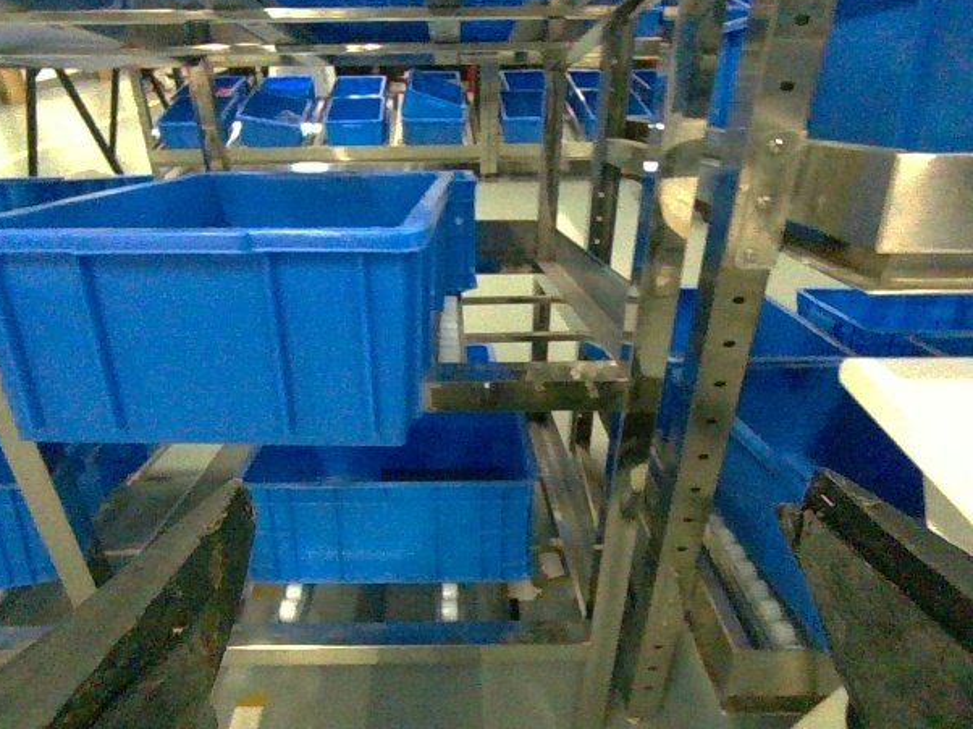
Tell me the sideways distance I'd have to cover to line up with the big blue bin at x=215, y=319. Answer in centimeters. Positive means right.
-18.7
How far does the TCP still need to travel forward to reach the level of the big blue bin at x=215, y=319? Answer in centimeters.
33.8
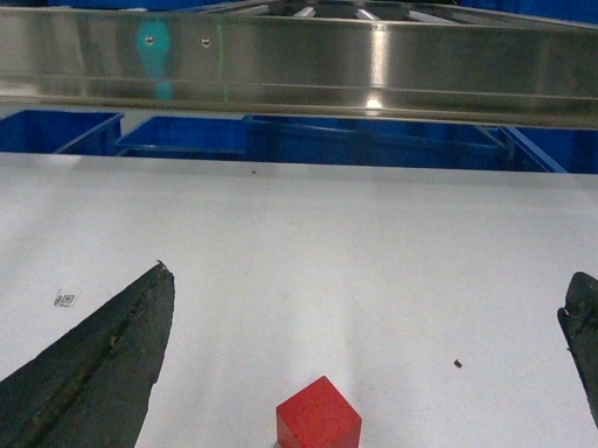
Tell me the sideways distance I'd have to cover to line up with the red magnetic block. Answer in centimeters. Count right as positive.
-1.3
How far does the TCP still need to travel forward to reach the level of the red magnetic block? Answer in centimeters.
7.7
